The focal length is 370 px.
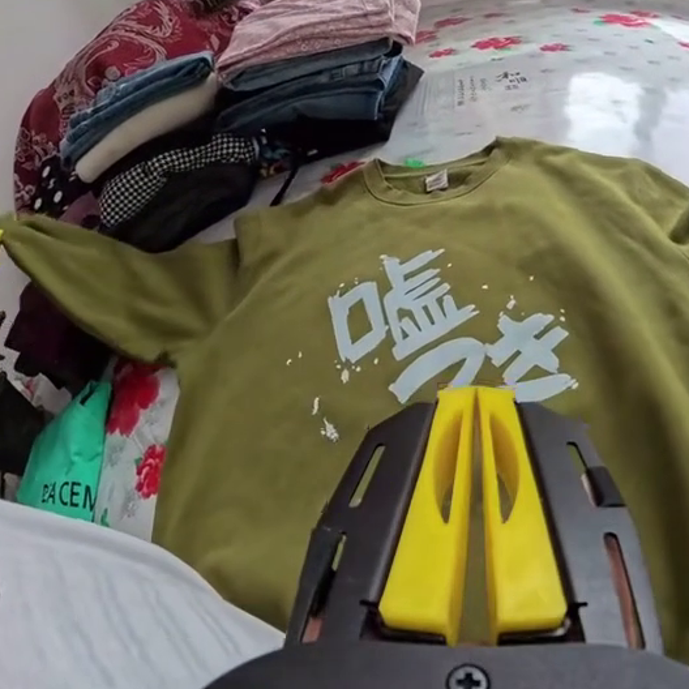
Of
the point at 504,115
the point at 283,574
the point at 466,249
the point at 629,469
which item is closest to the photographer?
the point at 629,469

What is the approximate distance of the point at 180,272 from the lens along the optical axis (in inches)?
31.85

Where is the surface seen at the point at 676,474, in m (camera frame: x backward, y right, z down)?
(-0.237, 0.316, 0.120)

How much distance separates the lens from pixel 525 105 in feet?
2.525

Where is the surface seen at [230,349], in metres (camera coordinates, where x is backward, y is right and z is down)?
(-0.675, -0.210, 0.005)

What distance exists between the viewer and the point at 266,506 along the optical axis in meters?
0.486

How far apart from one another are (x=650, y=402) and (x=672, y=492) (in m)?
0.101

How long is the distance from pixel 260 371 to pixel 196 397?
0.144m

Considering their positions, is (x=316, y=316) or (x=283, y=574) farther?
(x=316, y=316)

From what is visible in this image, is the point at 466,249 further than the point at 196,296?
No

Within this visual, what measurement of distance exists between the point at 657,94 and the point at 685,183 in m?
0.466

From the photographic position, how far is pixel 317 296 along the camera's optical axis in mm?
639

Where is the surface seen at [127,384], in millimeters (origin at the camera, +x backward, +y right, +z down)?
(-855, -545, 78)

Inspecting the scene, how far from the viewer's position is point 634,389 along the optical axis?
0.307 meters

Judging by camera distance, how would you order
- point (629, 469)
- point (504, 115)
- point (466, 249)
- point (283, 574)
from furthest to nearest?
point (504, 115) → point (466, 249) → point (283, 574) → point (629, 469)

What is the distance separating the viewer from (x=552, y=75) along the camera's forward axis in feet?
2.723

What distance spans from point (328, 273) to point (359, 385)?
241 mm

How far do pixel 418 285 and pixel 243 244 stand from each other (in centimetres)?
42.6

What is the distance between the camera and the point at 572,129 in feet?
2.116

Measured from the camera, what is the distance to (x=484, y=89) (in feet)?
2.928

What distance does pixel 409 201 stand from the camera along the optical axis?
0.682 meters

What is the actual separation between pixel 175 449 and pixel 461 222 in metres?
0.631
